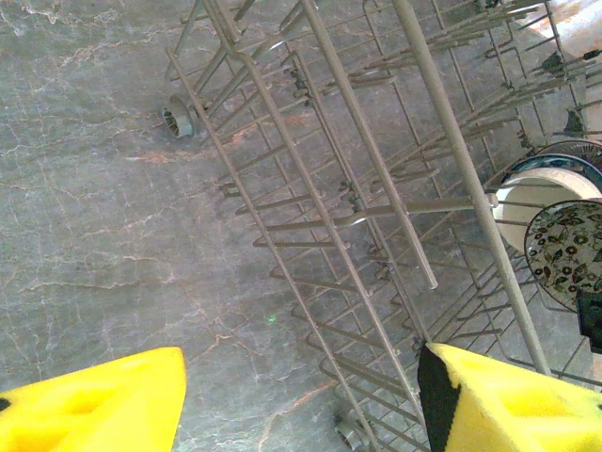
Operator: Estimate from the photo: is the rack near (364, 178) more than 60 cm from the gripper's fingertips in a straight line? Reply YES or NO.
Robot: NO
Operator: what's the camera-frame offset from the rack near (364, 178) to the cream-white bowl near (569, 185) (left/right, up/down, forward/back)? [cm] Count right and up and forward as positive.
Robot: [+20.5, -1.1, -3.2]
